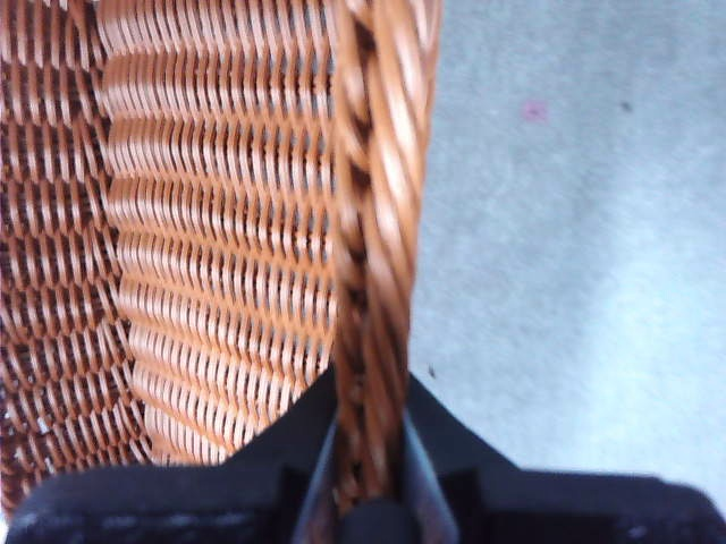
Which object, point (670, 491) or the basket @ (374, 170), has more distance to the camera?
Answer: My answer is the basket @ (374, 170).
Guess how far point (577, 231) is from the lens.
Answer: 24cm, roughly.
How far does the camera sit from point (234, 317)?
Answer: It's 19cm away.
